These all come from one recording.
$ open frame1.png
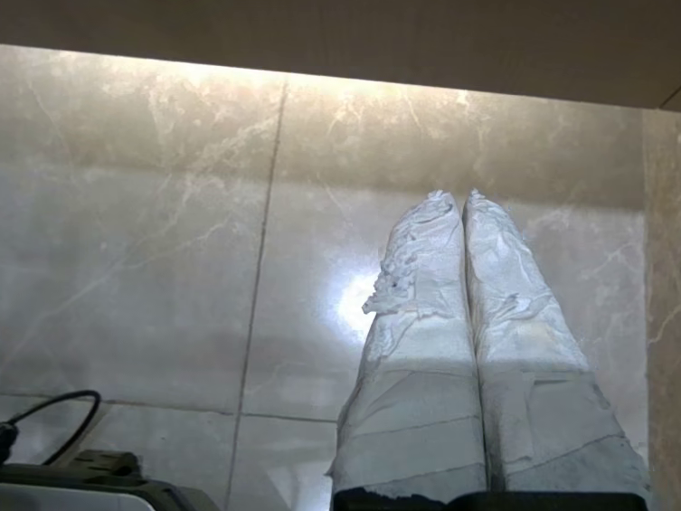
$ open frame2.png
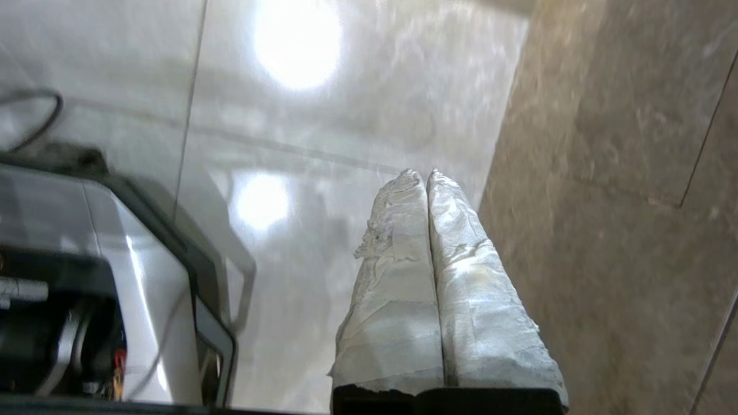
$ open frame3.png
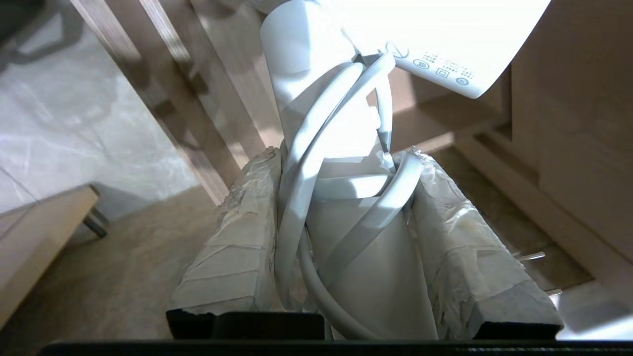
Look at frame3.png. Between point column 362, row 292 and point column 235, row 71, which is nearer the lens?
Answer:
point column 362, row 292
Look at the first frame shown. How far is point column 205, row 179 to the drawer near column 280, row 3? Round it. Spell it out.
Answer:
thirty-five centimetres
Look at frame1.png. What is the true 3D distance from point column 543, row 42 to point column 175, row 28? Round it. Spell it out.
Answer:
thirty-six centimetres
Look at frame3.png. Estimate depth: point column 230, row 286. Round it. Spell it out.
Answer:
seven centimetres
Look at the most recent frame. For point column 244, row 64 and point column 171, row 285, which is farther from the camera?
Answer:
point column 171, row 285
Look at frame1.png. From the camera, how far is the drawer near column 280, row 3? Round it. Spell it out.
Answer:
fifty-three centimetres
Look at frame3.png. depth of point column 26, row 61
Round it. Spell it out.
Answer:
sixty-seven centimetres
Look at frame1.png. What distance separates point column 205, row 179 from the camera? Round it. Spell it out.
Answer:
eighty-four centimetres
